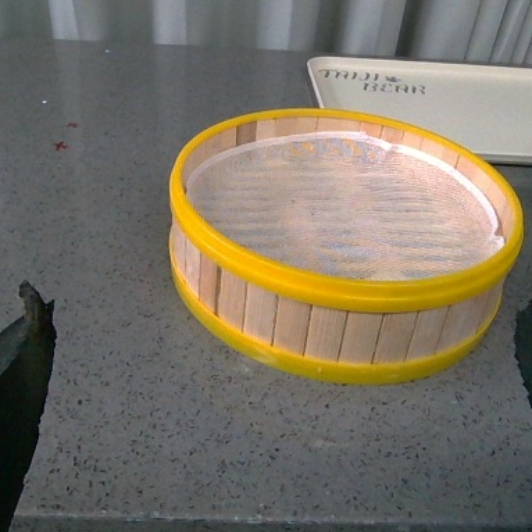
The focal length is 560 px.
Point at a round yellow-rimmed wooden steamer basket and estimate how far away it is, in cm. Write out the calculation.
Position in the image: (311, 324)
Edges: (173, 213), (504, 279)
Apparent span = sqrt((504 - 173)^2 + (279 - 213)^2) = 338 px
Physical span ≈ 18.2 cm
Distance from the camera = focal length * physical span / apparent span = 560 * 18.2 / 338 = 30.2 cm
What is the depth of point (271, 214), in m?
0.380
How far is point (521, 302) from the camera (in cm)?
36.1
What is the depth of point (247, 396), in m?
0.286
